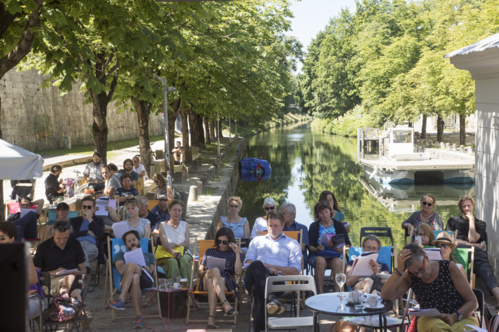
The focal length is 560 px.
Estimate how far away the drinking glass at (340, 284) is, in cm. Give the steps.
Edge pixels: (340, 273), (340, 298)
Real size ≈ 25.2 cm
Size in the image = 298 - 273 = 25 px
Distance = focal length · real size / size in the image = 560 · 25.2 / 25 = 564.5 cm
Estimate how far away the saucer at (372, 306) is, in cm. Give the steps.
Edge pixels: (363, 305), (384, 305)
Real size ≈ 19.1 cm
Size in the image = 384 - 363 = 21 px
Distance = focal length · real size / size in the image = 560 · 19.1 / 21 = 509.3 cm
